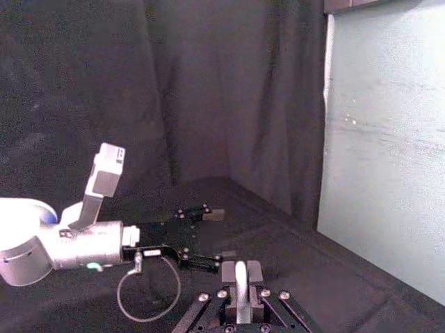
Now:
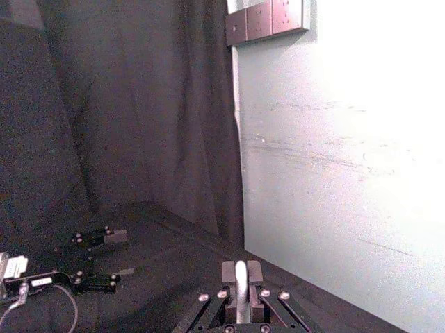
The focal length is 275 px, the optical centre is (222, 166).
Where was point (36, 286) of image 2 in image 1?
[147, 256]
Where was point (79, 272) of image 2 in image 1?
[186, 249]
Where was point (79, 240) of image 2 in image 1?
[182, 216]
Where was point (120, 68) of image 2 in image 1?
[209, 38]
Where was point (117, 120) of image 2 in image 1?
[202, 92]
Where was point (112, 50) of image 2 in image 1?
[203, 19]
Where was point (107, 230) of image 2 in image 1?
[206, 208]
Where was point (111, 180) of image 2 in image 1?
[192, 152]
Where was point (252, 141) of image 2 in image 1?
[340, 122]
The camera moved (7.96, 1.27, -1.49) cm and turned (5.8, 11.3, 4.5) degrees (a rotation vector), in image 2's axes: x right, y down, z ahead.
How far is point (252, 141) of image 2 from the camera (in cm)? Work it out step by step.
Same point in image 1: (340, 122)
Lens distortion: small
With the camera's turn undone = (340, 122) rotated by (-5.8, -11.3, -4.5) degrees = (277, 146)
Shift in x = 277 - 252 = 25 px
Pixels from centre = 277 - 222 = 55 px
Depth = (focal length * move right - pixels from centre * move ahead) / shift = (275 * 7.96 - 55 * (-1.49)) / 25 = (2189 - (-81.95)) / 25 = 2270.95 / 25 = 90.8 cm
